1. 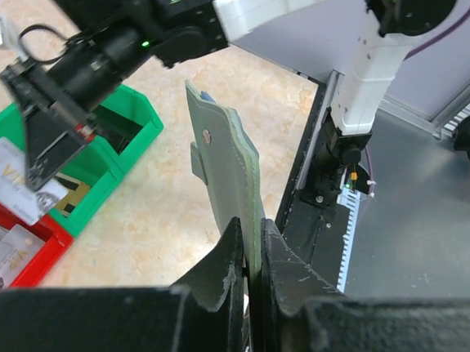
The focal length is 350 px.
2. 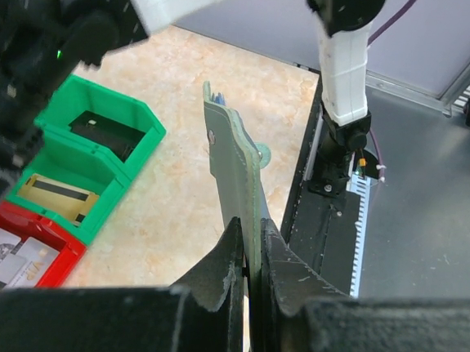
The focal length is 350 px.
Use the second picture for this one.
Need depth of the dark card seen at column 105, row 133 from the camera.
62.7 centimeters
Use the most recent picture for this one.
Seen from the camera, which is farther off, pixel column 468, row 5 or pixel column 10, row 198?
pixel column 468, row 5
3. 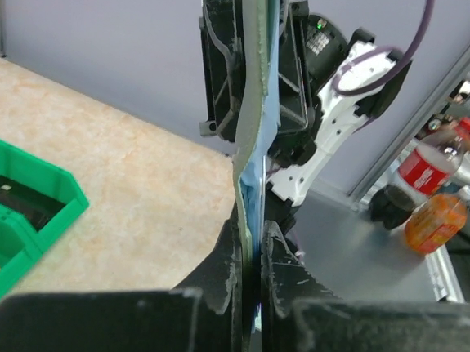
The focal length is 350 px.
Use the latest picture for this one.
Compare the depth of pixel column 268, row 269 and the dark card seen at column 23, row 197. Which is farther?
the dark card seen at column 23, row 197
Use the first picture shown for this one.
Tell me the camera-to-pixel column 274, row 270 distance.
8.9 centimeters
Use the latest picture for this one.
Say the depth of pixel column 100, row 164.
73.5 centimeters
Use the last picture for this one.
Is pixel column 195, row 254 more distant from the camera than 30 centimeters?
yes
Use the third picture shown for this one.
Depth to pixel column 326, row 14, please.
72.7 centimeters
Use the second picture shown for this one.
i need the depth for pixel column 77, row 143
53.8 centimeters
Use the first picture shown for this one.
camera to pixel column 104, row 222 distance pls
54.4 centimeters
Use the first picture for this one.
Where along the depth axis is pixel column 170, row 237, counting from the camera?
55.6 centimeters
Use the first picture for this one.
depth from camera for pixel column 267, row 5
35.2 centimeters
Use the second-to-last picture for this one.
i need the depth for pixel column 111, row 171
54.7 centimeters
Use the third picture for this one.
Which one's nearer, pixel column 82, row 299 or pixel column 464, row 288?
pixel column 82, row 299
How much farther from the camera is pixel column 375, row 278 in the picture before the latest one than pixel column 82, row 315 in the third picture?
53.3 centimeters
